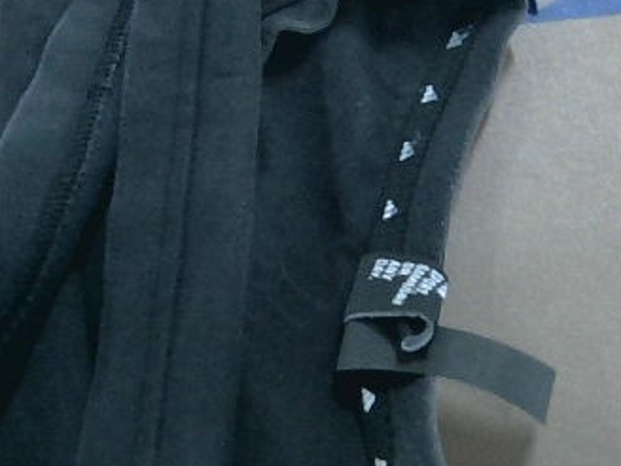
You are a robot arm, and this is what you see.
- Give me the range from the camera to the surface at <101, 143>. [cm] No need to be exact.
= 23
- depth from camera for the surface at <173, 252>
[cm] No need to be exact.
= 21
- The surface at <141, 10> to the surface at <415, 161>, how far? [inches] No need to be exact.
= 3
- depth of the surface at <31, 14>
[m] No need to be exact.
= 0.27
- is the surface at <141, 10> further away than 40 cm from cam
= no
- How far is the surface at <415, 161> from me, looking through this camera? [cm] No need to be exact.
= 24
